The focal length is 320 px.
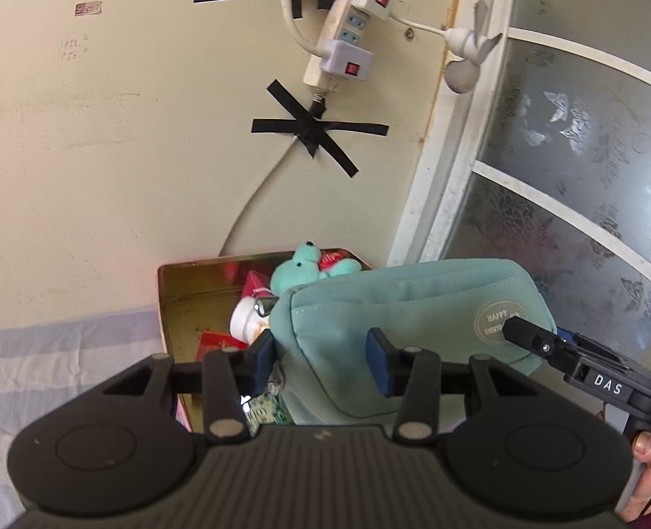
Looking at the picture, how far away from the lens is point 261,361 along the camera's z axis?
0.367 feet

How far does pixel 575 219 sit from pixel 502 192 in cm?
14.3

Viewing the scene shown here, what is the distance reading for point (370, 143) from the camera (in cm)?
48.3

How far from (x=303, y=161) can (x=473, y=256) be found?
359 millimetres

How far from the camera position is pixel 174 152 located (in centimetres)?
32.5

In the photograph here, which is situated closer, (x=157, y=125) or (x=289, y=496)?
(x=289, y=496)

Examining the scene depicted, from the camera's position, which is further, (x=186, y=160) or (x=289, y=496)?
(x=186, y=160)

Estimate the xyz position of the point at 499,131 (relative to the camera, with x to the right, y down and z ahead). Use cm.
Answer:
(30.7, -23.3, 46.9)

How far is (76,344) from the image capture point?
0.981 ft

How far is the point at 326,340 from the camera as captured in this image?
0.141 meters

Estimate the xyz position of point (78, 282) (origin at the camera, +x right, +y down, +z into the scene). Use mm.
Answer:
(-319, 23, 323)

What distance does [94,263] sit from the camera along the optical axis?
0.327m

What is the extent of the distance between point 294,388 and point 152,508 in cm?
9.8

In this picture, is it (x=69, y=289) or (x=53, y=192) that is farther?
(x=69, y=289)

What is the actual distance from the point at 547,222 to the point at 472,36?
31.4 centimetres

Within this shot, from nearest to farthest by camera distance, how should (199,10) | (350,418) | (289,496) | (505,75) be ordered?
(289,496)
(350,418)
(199,10)
(505,75)

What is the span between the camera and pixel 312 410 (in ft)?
0.425

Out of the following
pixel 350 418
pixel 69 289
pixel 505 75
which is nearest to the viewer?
pixel 350 418

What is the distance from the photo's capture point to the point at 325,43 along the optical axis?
0.986 ft

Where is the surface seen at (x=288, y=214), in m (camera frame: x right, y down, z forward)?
(-0.055, -0.073, 0.467)

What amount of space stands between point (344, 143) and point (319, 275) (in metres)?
0.207

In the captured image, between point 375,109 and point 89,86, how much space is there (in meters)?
0.397

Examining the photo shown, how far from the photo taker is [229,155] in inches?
14.50
